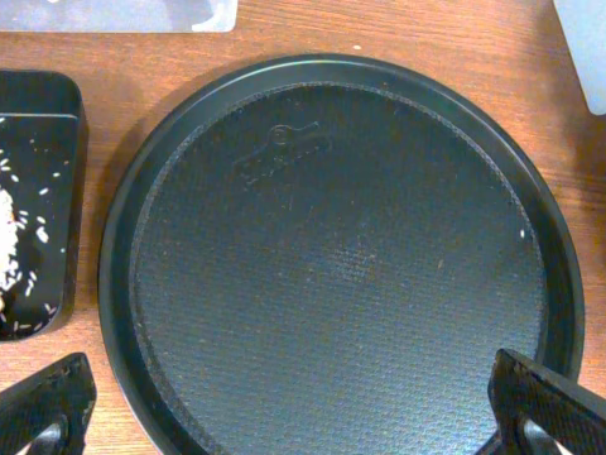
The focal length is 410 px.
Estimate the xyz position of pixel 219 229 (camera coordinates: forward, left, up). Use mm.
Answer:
(310, 64, -1)

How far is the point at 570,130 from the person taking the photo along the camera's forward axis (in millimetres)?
405

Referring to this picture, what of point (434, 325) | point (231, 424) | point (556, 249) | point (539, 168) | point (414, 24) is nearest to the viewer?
point (231, 424)

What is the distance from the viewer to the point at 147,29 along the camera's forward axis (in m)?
0.355

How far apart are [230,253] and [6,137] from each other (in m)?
0.192

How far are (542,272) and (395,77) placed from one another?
0.679 ft

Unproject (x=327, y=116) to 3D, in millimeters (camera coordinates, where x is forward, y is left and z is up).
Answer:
(358, -21, 96)

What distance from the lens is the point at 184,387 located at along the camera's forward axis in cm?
27.2

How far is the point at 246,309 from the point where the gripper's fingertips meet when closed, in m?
0.206

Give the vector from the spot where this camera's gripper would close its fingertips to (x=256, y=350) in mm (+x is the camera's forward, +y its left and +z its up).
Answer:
(193, 30, -53)

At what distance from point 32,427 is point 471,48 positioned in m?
0.465

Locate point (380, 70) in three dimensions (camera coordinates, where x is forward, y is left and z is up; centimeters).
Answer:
(36.0, -6.8, 13.8)

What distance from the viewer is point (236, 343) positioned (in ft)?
0.942

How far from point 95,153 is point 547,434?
33.0 cm

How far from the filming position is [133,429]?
0.858 feet

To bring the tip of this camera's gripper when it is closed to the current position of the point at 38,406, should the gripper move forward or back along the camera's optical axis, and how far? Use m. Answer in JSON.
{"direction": "back", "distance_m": 0.021}

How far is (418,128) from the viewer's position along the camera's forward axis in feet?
1.217

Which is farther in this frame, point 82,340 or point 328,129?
point 328,129

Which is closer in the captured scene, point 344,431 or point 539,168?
point 344,431

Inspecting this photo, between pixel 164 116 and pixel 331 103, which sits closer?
pixel 164 116

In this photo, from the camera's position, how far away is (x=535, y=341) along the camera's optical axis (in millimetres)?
325

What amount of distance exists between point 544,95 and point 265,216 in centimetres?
31.5

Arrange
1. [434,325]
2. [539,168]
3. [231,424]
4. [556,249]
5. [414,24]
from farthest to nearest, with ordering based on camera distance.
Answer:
[414,24] > [539,168] > [556,249] > [434,325] > [231,424]

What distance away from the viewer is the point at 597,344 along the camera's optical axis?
0.339 m

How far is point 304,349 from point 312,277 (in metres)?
0.053

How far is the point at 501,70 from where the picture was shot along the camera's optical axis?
0.416 metres

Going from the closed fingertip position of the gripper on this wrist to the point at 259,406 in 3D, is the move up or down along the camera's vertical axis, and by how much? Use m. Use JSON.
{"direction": "down", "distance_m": 0.087}
